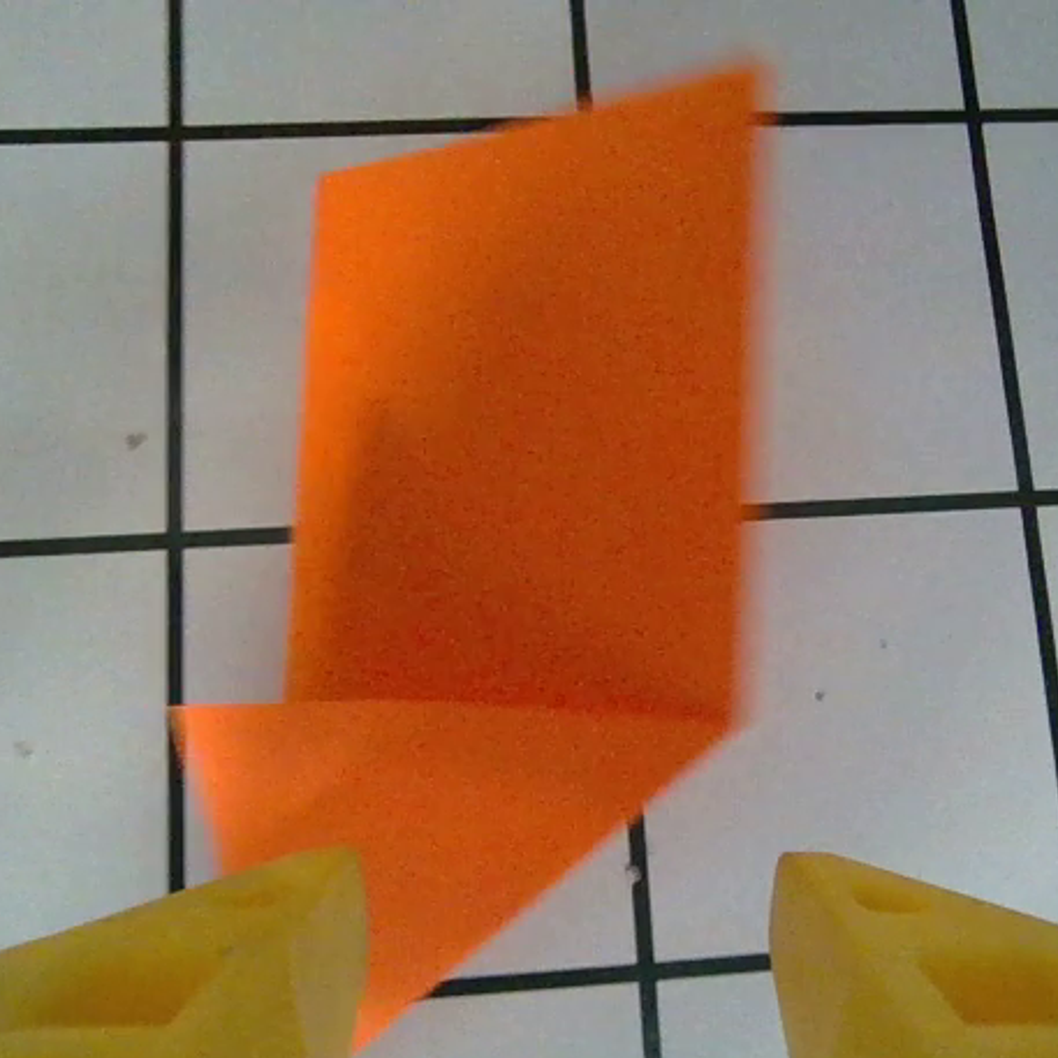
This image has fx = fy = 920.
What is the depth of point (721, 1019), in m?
0.20
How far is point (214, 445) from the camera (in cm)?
20.9
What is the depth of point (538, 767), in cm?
19.8
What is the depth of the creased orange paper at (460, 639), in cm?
21.0
